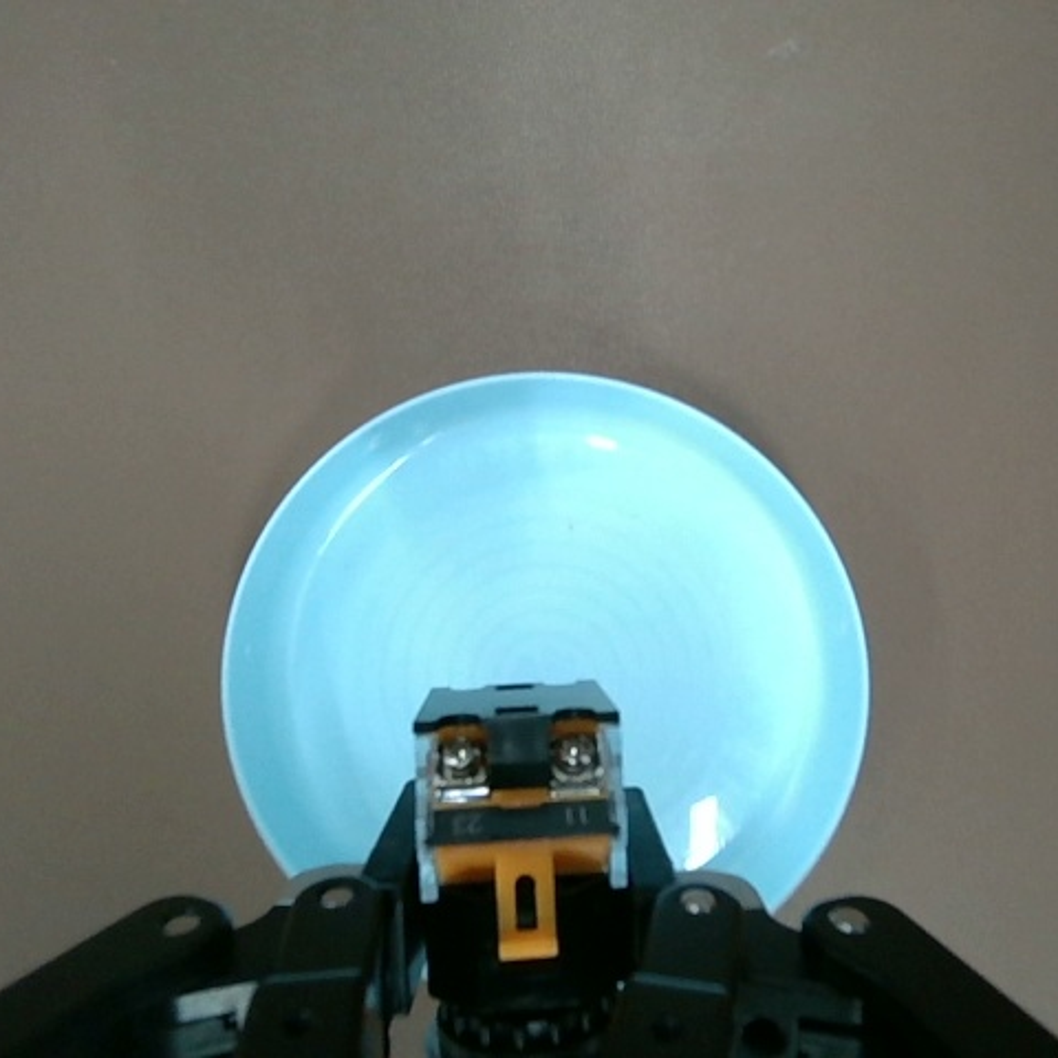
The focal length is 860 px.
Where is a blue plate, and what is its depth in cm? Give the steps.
Pixel: (516, 527)
Endpoints: (231, 609), (864, 653)
Span in pixels = sqrt((864 - 231)^2 + (653 - 609)^2) = 635 px
True span: about 18.3 cm
Depth = focal length * true span / span in pixels = 860 * 18.3 / 635 = 24.8 cm
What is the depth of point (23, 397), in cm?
25.5
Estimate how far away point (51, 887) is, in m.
0.272
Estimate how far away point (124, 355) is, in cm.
25.4
